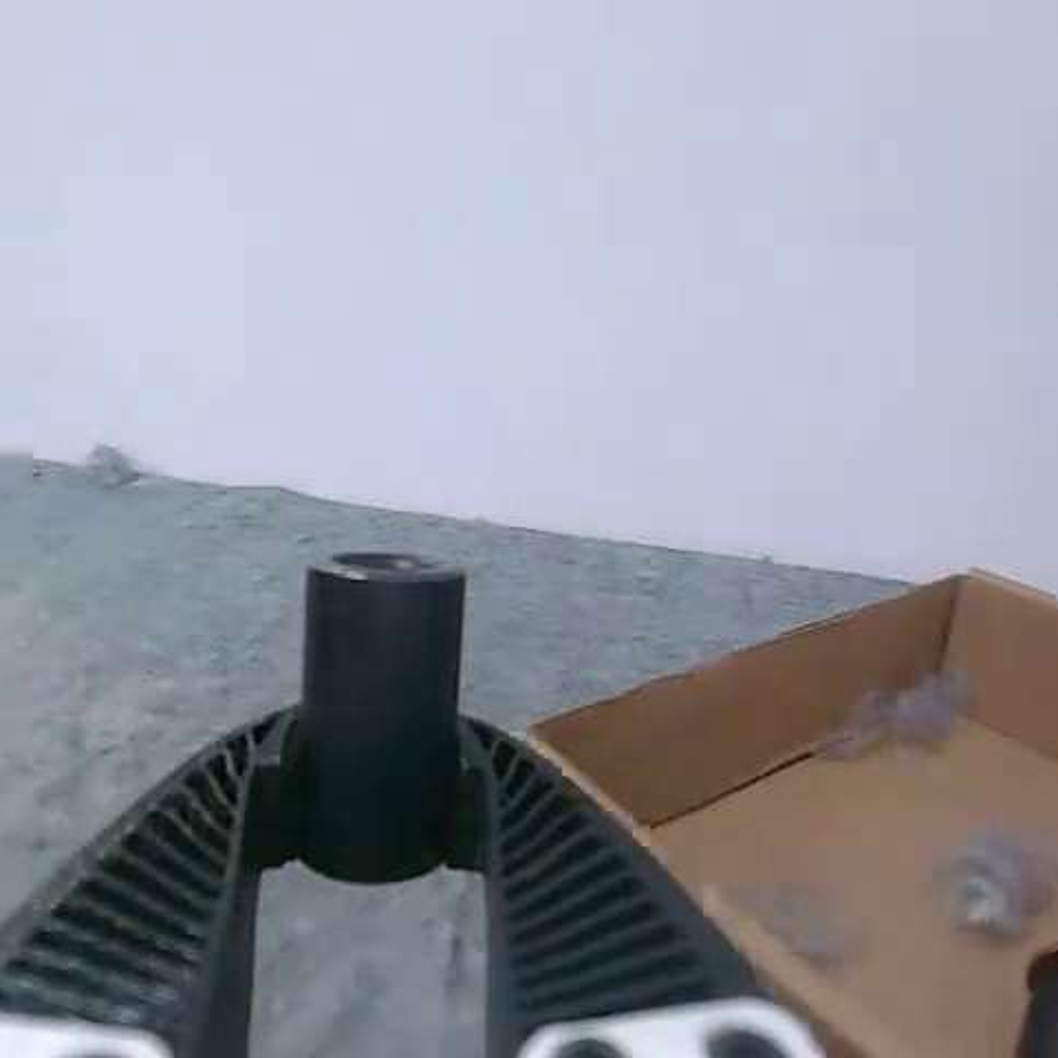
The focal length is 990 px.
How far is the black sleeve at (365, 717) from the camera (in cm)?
11.8
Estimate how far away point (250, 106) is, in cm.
55.7
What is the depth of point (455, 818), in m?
0.121
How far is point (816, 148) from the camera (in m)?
0.448
